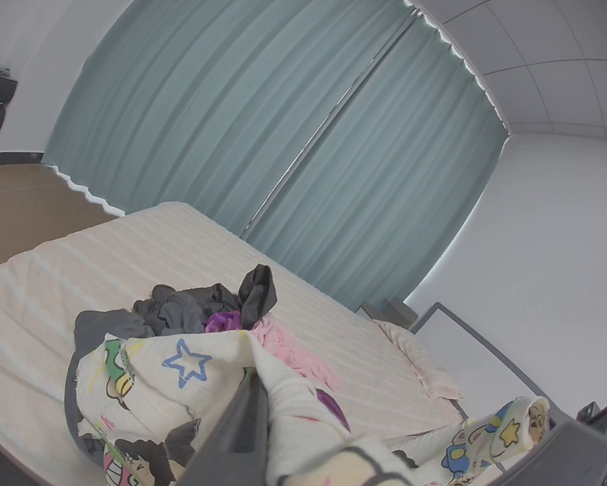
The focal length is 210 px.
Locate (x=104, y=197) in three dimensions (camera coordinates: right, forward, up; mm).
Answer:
(-1406, 1128, 358)

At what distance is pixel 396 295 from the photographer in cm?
193.8

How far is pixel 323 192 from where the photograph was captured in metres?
1.460

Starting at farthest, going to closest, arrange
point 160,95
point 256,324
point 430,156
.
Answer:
point 430,156 > point 160,95 > point 256,324

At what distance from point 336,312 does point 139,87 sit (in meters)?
1.893

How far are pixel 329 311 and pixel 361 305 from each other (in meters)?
0.901

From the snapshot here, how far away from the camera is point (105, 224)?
413 mm

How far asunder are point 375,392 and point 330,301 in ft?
2.252

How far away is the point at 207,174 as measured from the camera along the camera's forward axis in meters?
1.255

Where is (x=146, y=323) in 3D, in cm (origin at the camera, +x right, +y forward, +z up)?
(-20.3, 22.1, -10.4)

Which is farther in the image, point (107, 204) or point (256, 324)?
point (107, 204)

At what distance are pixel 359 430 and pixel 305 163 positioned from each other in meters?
1.375

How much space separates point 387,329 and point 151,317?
1544 mm

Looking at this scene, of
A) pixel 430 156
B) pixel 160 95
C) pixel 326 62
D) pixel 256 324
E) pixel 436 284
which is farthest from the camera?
pixel 436 284

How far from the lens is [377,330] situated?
1.394 metres

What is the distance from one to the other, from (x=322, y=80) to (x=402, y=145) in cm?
73.5

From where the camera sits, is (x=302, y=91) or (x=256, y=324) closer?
(x=256, y=324)

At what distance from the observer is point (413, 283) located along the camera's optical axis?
193.1 centimetres

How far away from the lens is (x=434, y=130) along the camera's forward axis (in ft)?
4.995

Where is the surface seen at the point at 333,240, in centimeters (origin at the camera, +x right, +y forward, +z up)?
(21.9, 158.2, 2.1)

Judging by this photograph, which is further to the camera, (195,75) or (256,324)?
(195,75)

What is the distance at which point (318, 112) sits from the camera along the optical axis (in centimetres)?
130.1

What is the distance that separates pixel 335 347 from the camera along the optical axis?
718 millimetres
